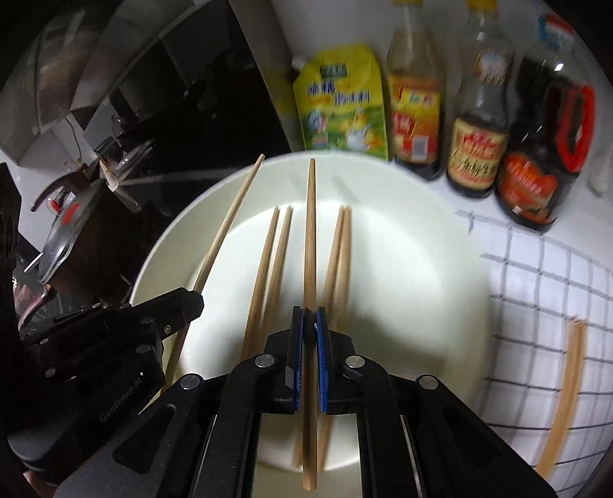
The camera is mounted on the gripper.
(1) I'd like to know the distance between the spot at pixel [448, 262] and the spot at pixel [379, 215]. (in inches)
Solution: 3.4 inches
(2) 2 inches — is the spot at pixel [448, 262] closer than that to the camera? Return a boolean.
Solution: False
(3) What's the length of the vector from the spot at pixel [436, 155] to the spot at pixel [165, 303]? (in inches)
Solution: 11.8 inches
